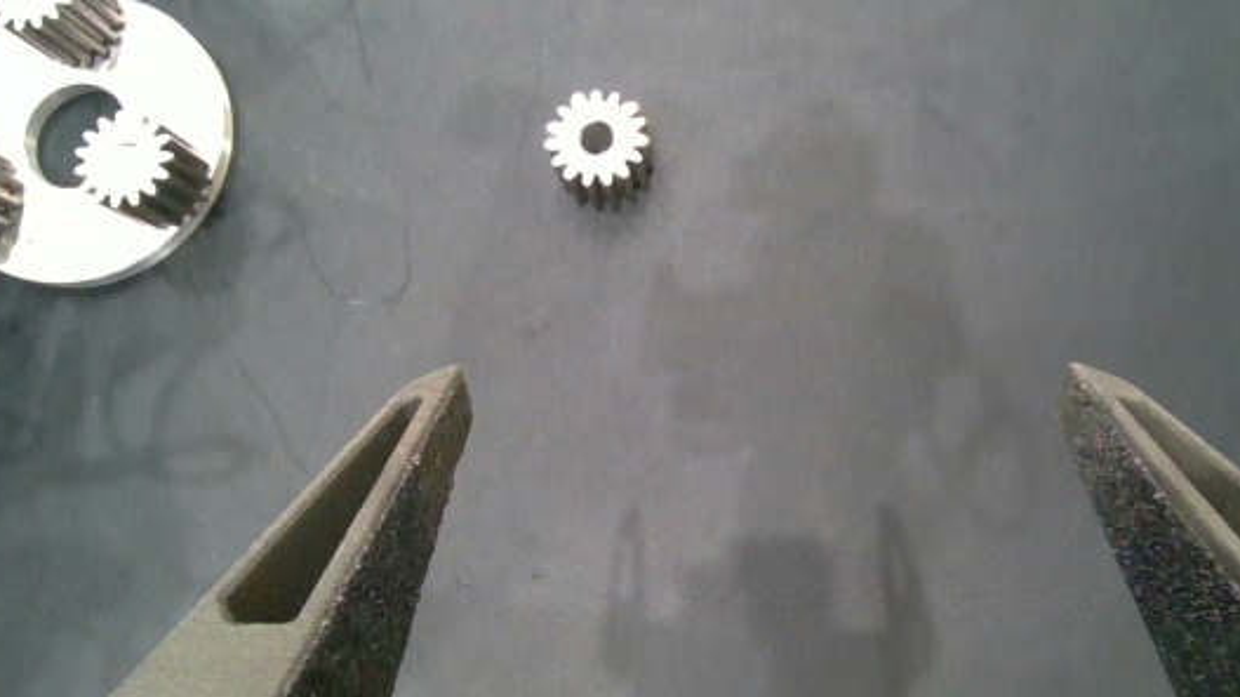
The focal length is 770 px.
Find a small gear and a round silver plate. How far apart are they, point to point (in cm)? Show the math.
Small gear: at (596, 133), depth: about 31.8 cm
Round silver plate: at (74, 246), depth: about 34.1 cm
Gap across the image: about 24.2 cm
Depth gap = 34.1 - 31.8 = 2.3 cm
Straight-line distance = sqrt(gap across the image^2 + depth gap^2) = sqrt(24.2^2 + 2.3^2) = 24.3 cm
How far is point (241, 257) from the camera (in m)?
0.343
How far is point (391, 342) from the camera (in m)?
0.333
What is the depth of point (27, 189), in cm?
34.5
